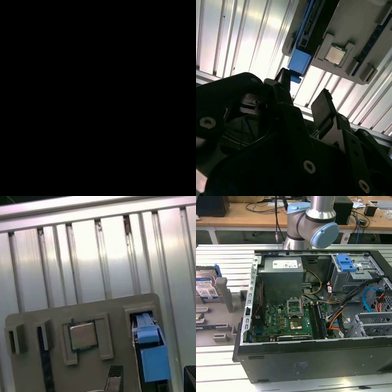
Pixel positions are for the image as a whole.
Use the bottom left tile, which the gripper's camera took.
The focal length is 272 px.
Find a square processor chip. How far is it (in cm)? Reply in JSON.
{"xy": [83, 336], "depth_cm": 35.3}
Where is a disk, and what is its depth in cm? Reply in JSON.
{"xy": [154, 360], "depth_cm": 21.3}
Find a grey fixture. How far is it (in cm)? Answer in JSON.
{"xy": [26, 379], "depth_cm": 35.7}
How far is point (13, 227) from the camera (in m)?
0.372
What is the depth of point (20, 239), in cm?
37.2
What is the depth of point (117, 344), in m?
0.362
